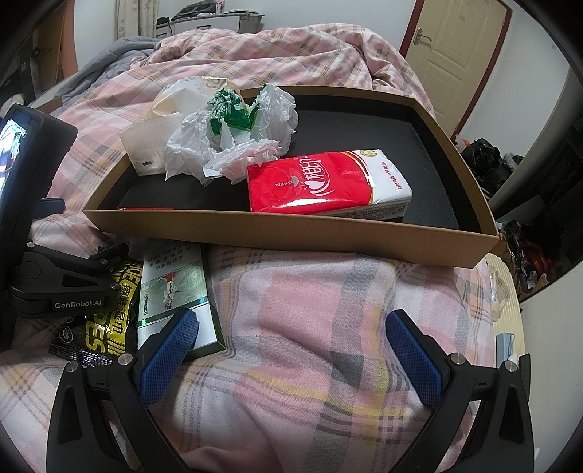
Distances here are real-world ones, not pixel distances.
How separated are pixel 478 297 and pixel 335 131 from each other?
205mm

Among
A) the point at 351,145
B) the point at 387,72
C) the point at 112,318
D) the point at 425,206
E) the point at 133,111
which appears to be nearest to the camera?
the point at 112,318

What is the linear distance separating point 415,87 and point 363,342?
0.43 meters

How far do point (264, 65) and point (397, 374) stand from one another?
0.35 meters

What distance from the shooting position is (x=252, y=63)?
22.7cm

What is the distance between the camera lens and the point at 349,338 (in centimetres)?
7.2

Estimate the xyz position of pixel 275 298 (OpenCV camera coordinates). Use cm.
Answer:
(-0.6, 1.9, 8.3)

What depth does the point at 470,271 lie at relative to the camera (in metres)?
0.17

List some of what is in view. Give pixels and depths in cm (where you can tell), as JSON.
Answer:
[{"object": "red tissue pack", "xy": [328, 185]}, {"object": "brown tray", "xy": [291, 233]}, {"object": "pink plaid quilt", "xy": [309, 298], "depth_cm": 8.2}]

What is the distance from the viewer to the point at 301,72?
242 mm

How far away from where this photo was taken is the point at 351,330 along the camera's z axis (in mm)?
74

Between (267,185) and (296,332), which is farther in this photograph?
(267,185)

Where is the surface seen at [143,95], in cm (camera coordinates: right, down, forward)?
(-18.4, -18.8, 18.0)

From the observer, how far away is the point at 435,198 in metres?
0.12

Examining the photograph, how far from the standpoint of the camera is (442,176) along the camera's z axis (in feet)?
0.44

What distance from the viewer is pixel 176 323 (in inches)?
2.85

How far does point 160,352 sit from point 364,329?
72 millimetres

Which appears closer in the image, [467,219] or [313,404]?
[313,404]
